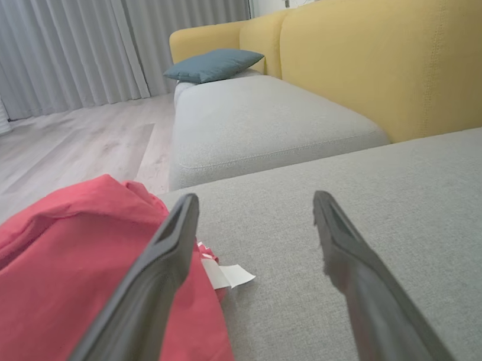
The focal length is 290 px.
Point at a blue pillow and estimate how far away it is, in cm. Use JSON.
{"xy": [216, 65], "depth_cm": 166.6}
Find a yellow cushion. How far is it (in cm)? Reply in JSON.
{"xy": [410, 49], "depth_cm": 65.0}
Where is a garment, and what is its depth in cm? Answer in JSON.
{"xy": [39, 279], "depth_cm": 14.7}
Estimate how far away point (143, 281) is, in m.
0.069
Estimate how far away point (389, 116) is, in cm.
76.7
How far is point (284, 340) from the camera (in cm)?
22.3
